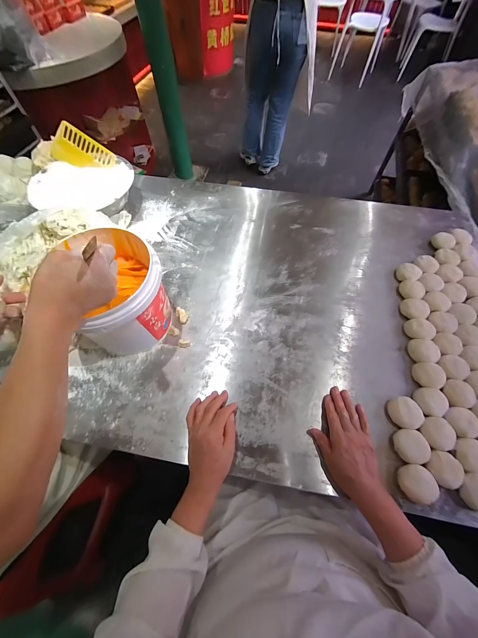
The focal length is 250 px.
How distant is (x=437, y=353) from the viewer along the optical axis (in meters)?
0.53

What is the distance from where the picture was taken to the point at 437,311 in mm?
583

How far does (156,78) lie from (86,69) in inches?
15.40

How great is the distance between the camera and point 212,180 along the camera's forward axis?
86.77 inches

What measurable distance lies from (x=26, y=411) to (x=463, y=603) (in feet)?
1.87

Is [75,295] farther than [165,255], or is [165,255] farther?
[165,255]

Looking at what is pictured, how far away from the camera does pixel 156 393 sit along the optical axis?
1.667 ft

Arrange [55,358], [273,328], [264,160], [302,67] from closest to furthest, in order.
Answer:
[55,358]
[273,328]
[302,67]
[264,160]

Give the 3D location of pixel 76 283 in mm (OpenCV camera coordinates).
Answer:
(-206, -45, 313)

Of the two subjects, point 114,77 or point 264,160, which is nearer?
point 114,77

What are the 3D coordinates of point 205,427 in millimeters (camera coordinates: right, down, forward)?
(-58, 185, 423)

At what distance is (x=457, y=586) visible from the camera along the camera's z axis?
315 mm

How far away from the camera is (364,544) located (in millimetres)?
420

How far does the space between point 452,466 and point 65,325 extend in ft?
2.17

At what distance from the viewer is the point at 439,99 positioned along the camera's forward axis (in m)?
1.18

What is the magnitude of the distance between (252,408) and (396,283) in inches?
19.36

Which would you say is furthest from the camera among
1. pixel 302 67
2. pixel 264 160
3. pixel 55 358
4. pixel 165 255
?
pixel 264 160

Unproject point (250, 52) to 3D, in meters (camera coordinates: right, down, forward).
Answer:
(0.070, -1.673, 1.550)

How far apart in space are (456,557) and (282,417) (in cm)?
72.9

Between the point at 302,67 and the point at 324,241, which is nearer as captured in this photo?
the point at 324,241

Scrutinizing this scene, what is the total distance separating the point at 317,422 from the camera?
0.49 m

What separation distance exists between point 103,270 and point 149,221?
0.48 metres

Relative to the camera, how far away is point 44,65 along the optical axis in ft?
4.21
